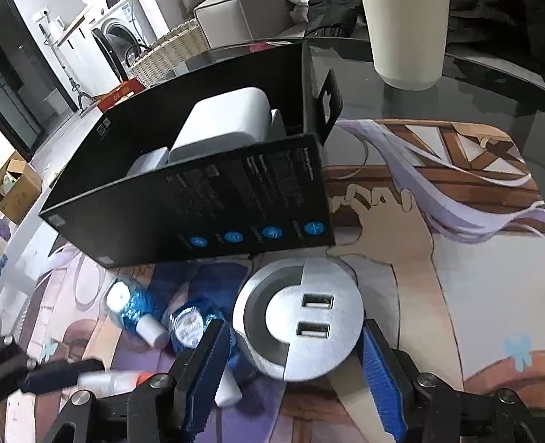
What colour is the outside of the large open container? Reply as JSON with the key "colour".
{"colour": "black"}
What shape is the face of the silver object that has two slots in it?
Its face is round, like a disc.
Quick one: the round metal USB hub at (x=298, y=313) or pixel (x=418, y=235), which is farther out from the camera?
Pixel (x=418, y=235)
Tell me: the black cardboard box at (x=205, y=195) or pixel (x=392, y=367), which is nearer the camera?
Pixel (x=392, y=367)
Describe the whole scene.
An open black box with a whitish object inside sits on a surface with a swirling, multicoloured pattern. In front of it are a round silver object with two slots and some small blue and white items, with black gripper fingers at the bottom edge. Behind are a pale cup-like object and a cluttered background with what looks like a front-loading washing machine.
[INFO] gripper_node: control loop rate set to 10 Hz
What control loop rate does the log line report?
10 Hz
